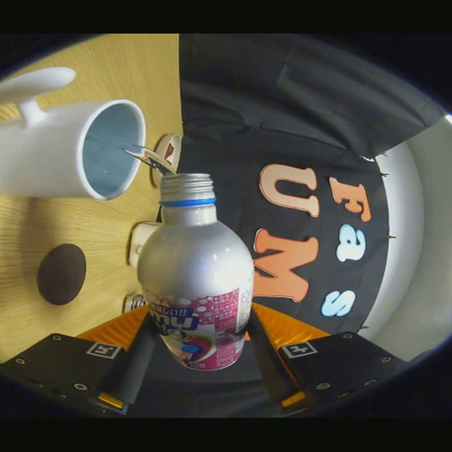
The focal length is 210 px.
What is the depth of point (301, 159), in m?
0.817
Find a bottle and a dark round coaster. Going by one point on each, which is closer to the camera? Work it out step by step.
Bottle: at (195, 261), depth ≈ 9.4 cm
Dark round coaster: at (61, 272), depth ≈ 20.6 cm
Comparison: 9.4 < 20.6
Closer: bottle
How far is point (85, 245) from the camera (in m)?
0.261
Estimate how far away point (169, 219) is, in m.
0.104
